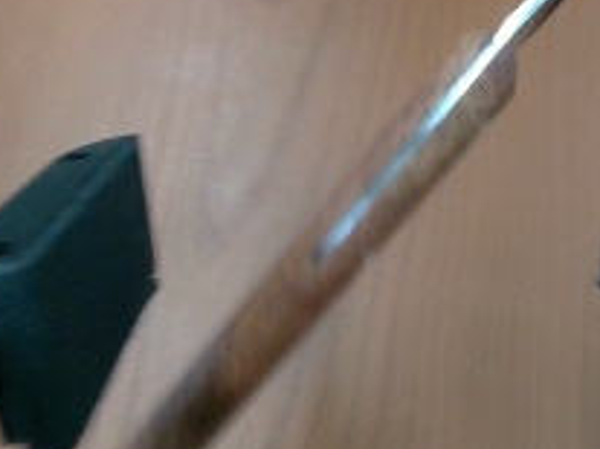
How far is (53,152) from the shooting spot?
0.215 metres

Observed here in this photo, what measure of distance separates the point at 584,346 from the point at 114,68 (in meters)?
0.181

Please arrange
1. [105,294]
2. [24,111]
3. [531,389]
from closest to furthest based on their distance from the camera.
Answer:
1. [105,294]
2. [531,389]
3. [24,111]

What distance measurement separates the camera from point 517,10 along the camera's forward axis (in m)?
0.221

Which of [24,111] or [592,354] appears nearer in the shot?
[592,354]

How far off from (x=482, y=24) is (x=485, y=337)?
0.114 m

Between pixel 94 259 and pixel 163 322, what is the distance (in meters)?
0.111

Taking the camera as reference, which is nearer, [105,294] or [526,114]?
[105,294]

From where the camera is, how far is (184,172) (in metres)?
0.210

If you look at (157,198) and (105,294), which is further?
(157,198)

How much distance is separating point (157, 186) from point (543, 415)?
138mm

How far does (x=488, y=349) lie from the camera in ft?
0.604

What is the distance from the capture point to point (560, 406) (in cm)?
17.7

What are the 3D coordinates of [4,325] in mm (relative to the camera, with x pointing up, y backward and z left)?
(-11, -73, 33)

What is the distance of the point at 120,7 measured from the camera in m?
0.235

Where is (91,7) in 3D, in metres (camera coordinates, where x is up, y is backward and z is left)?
(0.079, -0.236, 0.076)

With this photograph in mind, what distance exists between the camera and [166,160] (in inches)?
8.34

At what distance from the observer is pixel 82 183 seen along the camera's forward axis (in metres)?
0.087

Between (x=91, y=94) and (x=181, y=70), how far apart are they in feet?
0.104

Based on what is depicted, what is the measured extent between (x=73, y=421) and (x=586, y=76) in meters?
0.202

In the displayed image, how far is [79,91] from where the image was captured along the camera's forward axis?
223 millimetres

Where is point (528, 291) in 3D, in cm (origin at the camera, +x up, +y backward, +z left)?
(-2.1, -19.0, -7.1)

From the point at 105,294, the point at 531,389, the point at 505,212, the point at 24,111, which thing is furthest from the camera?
the point at 24,111
